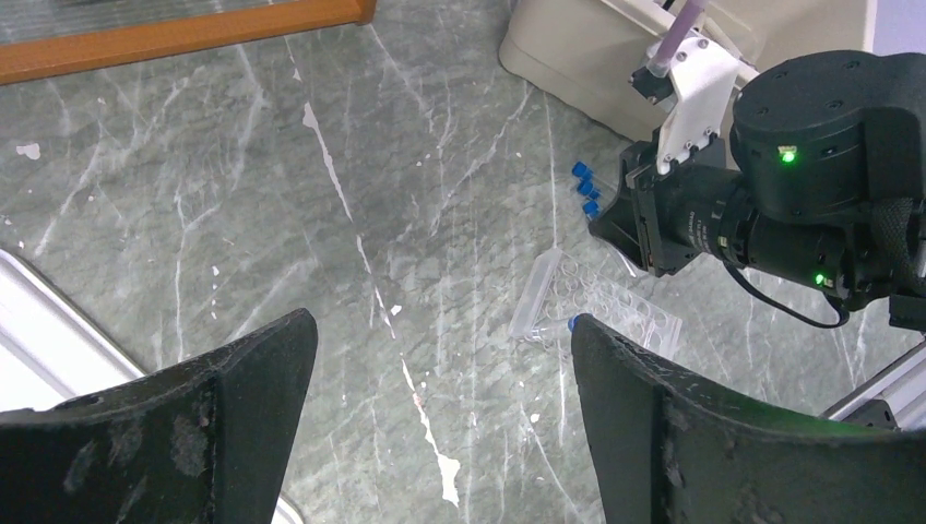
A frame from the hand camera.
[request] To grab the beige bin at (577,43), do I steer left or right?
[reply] Right.
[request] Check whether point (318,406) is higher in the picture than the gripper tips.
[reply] No.
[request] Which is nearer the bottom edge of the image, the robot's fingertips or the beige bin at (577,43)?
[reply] The robot's fingertips.
